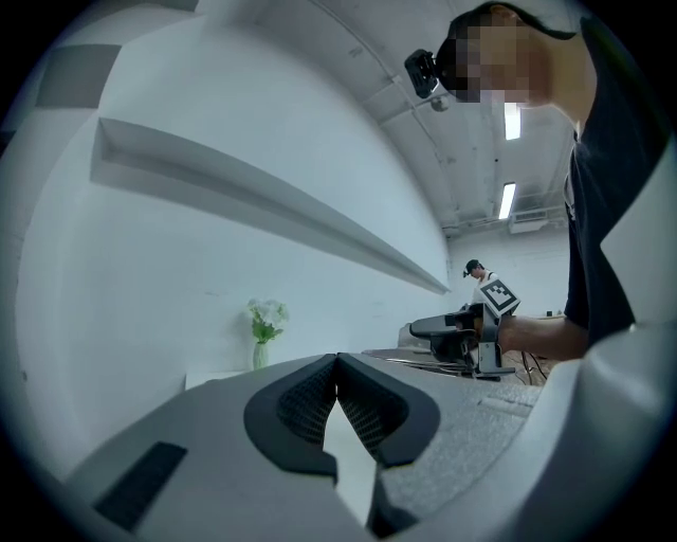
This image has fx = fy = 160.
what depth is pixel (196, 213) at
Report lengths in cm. 44.4 cm
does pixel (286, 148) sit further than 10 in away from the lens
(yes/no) yes
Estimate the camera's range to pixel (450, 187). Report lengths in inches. 97.7 in
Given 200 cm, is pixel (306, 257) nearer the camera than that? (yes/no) yes
